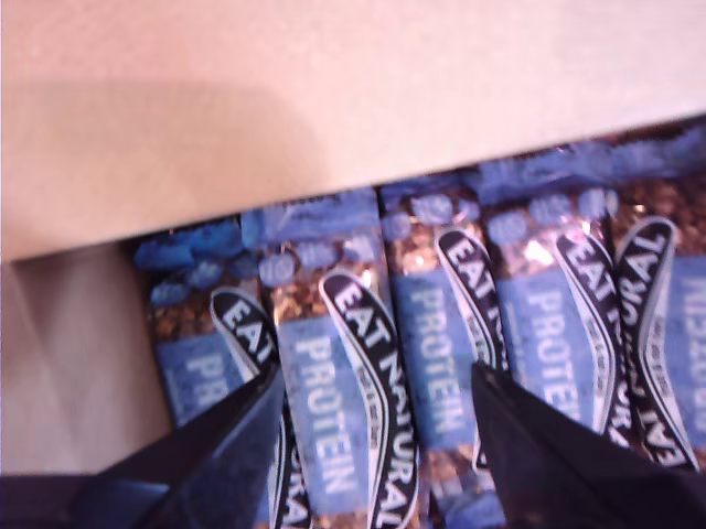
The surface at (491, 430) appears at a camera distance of 11.5 centimetres.
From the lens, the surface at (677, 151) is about 15.9 centimetres away.
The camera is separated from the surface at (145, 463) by 8.4 centimetres.
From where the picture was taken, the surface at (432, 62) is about 8.9 centimetres away.
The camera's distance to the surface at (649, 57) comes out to 9.0 centimetres.
